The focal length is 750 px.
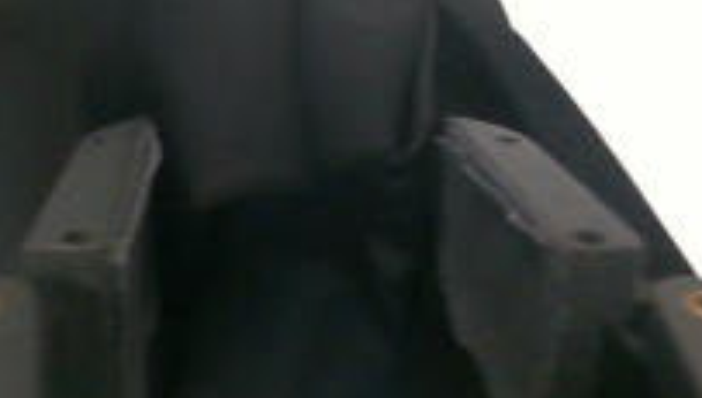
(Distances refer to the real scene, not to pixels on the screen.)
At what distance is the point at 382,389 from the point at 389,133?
34 mm

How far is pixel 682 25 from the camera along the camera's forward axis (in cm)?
16.0

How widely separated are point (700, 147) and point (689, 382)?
90 mm

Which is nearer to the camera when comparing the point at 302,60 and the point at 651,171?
the point at 302,60

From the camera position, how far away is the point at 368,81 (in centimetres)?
10.4

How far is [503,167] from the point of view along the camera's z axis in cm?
8.7

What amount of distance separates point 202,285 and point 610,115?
8.4 cm

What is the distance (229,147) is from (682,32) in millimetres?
104

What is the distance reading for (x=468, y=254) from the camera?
0.091 metres

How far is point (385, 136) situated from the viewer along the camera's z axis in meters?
0.102

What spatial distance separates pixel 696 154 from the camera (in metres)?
0.146

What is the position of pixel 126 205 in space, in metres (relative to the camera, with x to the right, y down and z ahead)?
(-0.023, 0.001, 0.075)

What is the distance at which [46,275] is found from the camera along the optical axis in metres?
0.067

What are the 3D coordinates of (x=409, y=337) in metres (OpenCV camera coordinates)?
(0.008, 0.019, 0.112)

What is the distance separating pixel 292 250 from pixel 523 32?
0.242ft

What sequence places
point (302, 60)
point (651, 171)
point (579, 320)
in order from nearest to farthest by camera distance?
point (579, 320) < point (302, 60) < point (651, 171)

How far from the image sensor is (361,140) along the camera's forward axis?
0.101 metres

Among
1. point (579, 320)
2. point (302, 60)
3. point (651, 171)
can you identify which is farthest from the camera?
point (651, 171)

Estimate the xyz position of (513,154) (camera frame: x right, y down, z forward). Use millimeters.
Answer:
(19, -5, 92)

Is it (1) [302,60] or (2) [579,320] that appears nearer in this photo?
(2) [579,320]

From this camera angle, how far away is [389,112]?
104 millimetres
